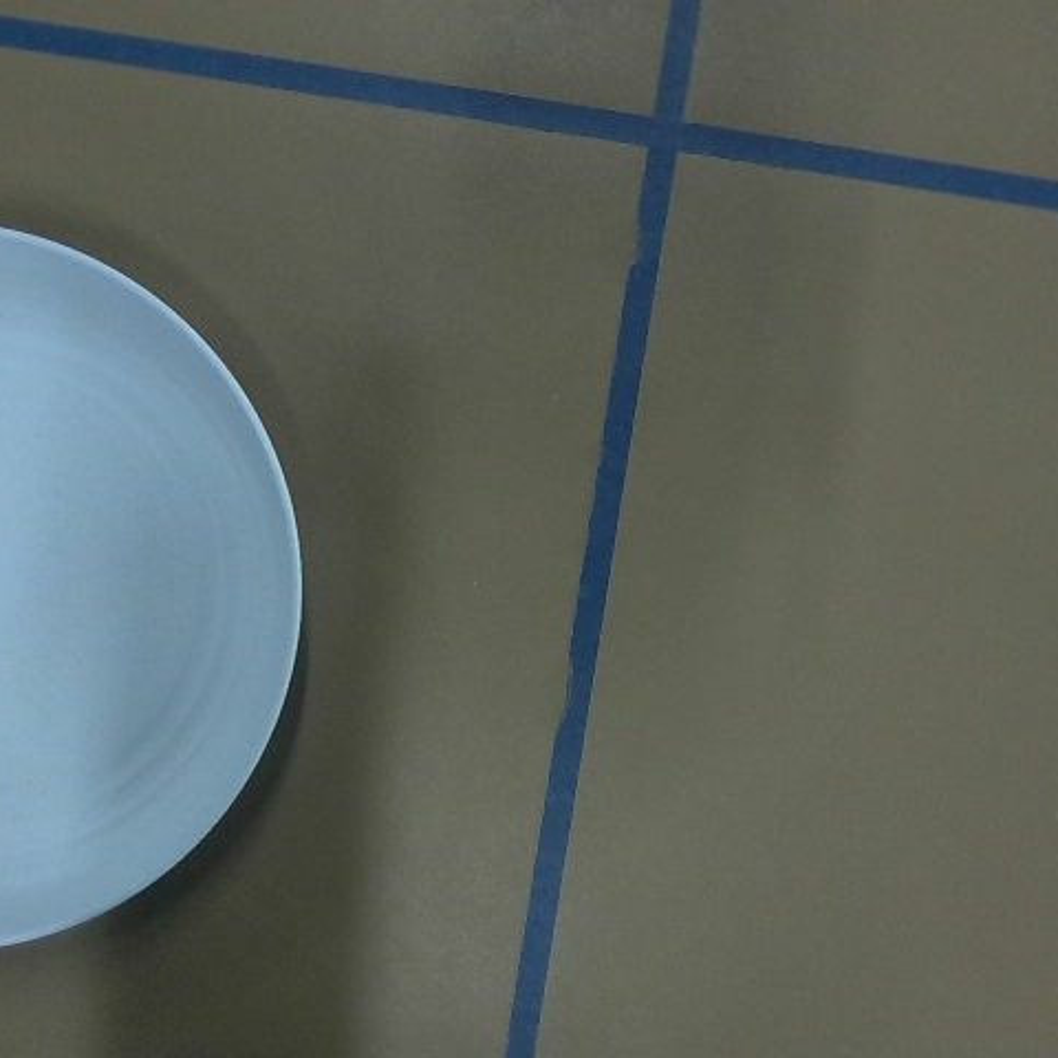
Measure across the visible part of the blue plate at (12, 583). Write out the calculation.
True size ≈ 21.9 cm
Edge pixels: (52, 243), (52, 933)
Size in the image = 933 − 243 = 690 px
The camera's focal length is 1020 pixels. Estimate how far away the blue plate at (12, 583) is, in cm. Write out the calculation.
Depth = focal length × true size / size in the image = 1020 × 21.9 / 690 = 32.4 cm
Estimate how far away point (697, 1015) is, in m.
0.352
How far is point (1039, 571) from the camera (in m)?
0.351
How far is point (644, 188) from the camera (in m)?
0.347
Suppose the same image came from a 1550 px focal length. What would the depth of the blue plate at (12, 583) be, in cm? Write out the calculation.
Depth = focal length × true size / size in the image = 1550 × 21.9 / 690 = 49.2 cm
